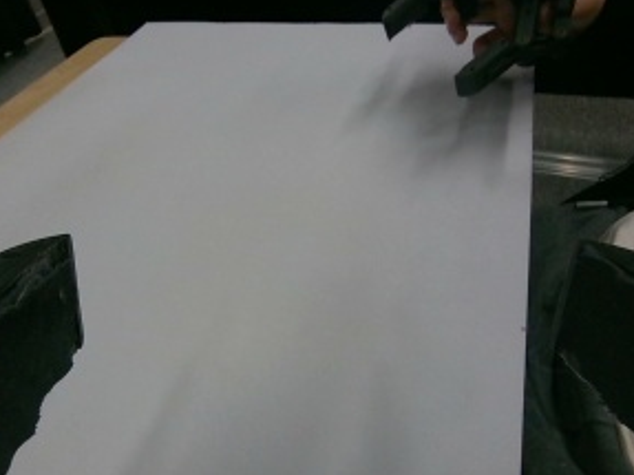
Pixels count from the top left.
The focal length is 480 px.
> Where along the depth axis is the surface at (436,381), counting from the camera?
about 25.4 cm
> Where along the depth axis is the surface at (345,160), counting from the camera?
about 39.7 cm
> Where along the depth axis is the surface at (564,246), counting from the camera?
about 38.8 cm
> Where along the depth axis is the surface at (429,239), counting from the camera?
about 32.7 cm
> Where along the depth axis is the surface at (151,412), counting from the camera?
about 24.7 cm
